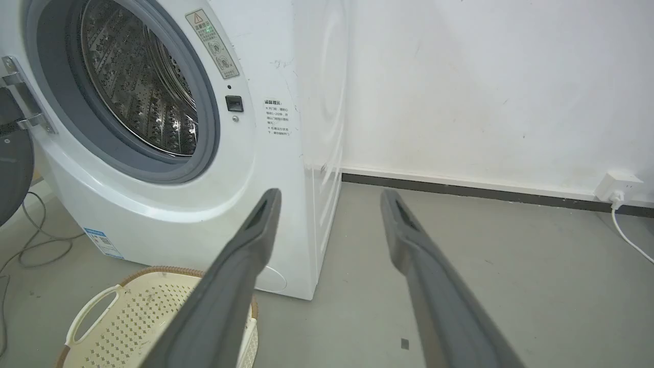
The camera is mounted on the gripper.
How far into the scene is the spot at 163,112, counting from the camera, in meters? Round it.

0.69 meters, roughly.

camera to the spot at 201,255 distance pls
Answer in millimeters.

Around 566 millimeters.

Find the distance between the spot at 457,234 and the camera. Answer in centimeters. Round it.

That's 78 centimeters.

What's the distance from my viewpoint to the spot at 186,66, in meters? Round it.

I'd estimate 0.33 meters.

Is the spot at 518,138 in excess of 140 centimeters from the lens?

no

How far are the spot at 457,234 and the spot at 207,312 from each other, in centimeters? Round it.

86 centimeters

